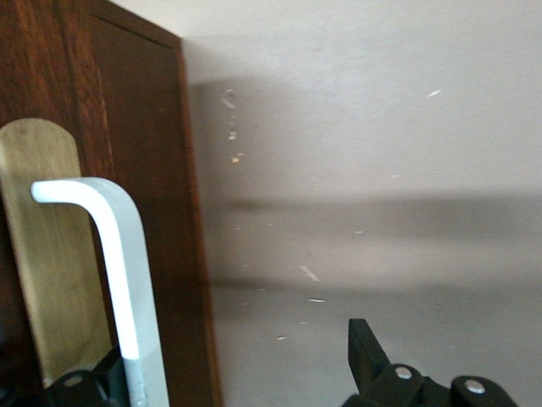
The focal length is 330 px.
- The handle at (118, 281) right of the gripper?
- no
